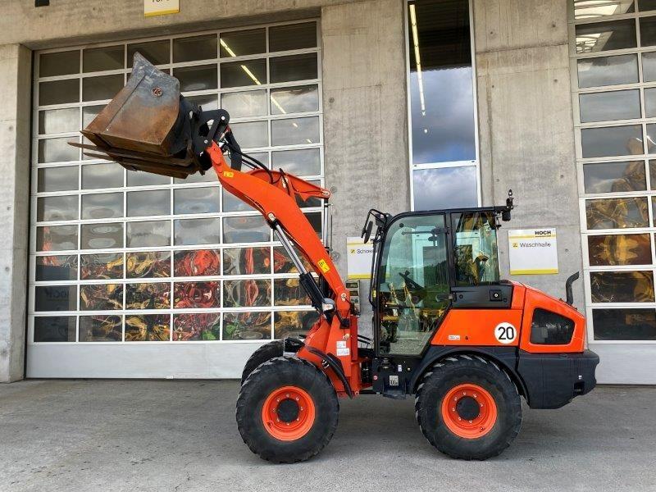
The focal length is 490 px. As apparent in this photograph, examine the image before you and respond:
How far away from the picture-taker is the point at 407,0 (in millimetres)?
7824

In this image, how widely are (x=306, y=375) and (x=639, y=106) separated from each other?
21.9ft

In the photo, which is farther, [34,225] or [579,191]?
[34,225]

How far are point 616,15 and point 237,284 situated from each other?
7.29 m

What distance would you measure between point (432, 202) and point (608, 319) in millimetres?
3039

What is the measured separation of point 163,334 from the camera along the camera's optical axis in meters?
8.26

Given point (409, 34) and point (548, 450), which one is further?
point (409, 34)

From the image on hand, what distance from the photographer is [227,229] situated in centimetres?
826

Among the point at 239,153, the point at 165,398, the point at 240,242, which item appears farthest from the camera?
the point at 240,242

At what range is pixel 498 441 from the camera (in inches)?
160

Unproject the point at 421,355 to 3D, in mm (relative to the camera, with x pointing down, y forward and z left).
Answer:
(982, 4398, -835)

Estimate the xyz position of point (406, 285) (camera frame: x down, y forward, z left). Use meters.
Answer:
(0.36, 4.46, -0.71)

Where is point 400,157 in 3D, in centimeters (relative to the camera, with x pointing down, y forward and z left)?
(-134, 747, -110)

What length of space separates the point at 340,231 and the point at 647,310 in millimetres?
4569

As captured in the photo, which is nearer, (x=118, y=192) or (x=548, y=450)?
(x=548, y=450)

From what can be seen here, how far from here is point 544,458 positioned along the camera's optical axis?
4.19 meters

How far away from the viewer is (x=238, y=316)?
26.5ft

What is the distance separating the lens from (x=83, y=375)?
27.2 ft

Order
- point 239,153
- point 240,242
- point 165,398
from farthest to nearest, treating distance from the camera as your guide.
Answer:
point 240,242, point 165,398, point 239,153

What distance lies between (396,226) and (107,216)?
6.14 metres

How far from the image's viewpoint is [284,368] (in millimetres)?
4148

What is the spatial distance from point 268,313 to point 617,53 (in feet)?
22.1

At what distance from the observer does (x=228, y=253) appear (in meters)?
8.22
